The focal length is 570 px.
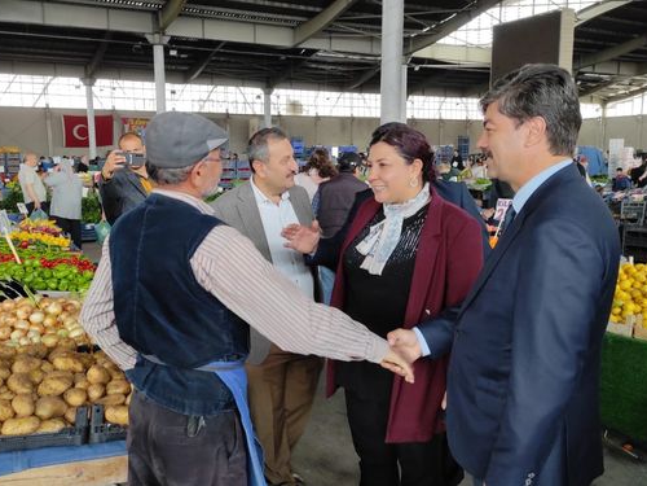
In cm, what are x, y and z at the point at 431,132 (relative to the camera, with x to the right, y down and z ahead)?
(626, -640, 3345)

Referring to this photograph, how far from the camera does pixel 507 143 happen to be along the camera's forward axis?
1314 millimetres

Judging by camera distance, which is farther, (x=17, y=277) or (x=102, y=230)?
(x=102, y=230)

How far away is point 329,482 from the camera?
299cm

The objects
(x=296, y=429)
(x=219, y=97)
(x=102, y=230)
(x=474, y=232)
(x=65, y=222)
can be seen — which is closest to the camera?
(x=474, y=232)

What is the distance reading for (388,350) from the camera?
4.88ft

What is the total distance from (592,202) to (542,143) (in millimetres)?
165

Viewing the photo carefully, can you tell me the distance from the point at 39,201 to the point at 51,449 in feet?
27.8

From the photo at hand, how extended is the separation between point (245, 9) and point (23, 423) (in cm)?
1409

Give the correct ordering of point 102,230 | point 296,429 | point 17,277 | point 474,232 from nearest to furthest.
point 474,232
point 296,429
point 17,277
point 102,230

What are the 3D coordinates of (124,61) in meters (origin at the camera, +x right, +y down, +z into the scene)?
(-7.46, -6.80, 20.90)

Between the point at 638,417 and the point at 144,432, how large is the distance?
294 centimetres

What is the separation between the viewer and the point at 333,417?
3.78 m

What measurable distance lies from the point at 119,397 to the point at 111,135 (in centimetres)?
2471

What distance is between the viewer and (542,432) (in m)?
1.20

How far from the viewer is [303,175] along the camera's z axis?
22.1 feet

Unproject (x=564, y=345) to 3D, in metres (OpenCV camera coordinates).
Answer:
(0.49, 0.21, 1.18)

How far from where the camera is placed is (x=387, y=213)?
208 cm

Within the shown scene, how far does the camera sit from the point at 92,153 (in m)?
22.3

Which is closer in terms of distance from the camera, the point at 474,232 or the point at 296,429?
the point at 474,232

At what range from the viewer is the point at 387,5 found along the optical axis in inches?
330

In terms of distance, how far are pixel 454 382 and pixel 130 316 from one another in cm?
84
